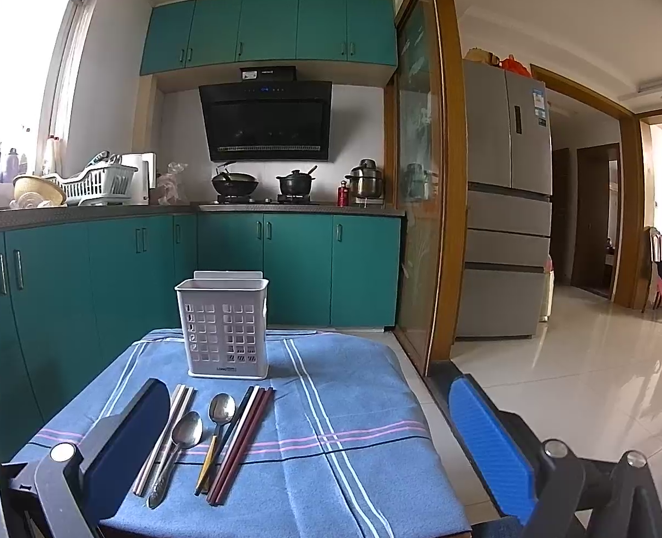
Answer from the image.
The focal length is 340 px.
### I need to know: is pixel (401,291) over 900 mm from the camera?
yep

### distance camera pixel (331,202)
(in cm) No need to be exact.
253 cm

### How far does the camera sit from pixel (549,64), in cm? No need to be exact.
247 cm

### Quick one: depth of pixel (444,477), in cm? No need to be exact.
32 cm

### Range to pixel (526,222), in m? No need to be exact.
1.94 m

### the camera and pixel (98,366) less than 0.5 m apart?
nope

